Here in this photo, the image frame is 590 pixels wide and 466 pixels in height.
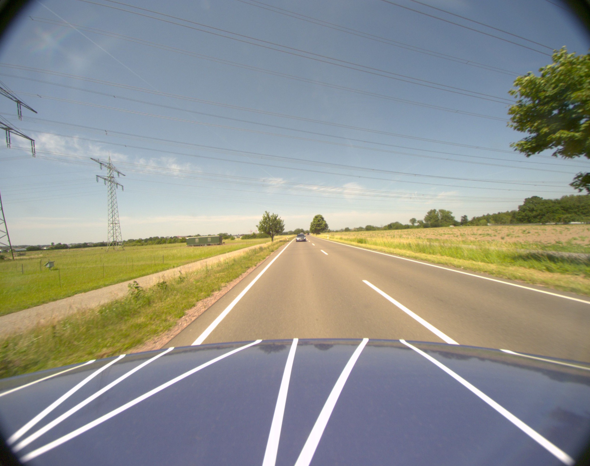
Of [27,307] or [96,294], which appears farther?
[96,294]

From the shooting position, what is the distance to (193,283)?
7789mm

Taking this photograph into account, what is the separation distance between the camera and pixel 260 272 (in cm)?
921

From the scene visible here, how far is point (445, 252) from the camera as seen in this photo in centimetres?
1190

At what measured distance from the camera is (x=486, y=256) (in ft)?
30.1

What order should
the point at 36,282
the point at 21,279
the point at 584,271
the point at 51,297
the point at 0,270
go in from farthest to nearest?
the point at 0,270
the point at 21,279
the point at 36,282
the point at 51,297
the point at 584,271

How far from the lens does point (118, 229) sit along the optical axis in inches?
2844

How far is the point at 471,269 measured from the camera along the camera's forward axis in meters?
8.07

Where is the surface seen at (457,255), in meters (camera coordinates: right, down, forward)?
(8.48, 1.08, 10.89)

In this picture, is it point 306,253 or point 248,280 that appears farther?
point 306,253

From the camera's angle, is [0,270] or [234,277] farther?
[0,270]

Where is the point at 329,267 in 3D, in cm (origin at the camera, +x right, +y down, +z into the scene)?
(158, 151, 983)

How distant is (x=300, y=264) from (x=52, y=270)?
26867 mm

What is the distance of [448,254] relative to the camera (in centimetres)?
1137

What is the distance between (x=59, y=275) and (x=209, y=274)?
17889 millimetres

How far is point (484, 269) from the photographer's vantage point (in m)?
7.89

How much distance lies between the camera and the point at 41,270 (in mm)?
21905

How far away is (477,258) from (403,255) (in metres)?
3.62

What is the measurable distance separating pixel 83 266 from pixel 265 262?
2574 cm

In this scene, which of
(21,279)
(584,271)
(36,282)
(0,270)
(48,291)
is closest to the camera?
(584,271)

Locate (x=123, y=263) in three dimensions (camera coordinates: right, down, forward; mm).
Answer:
(-21093, 3412, 25320)

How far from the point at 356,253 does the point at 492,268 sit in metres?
8.04

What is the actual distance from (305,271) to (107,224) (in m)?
87.6
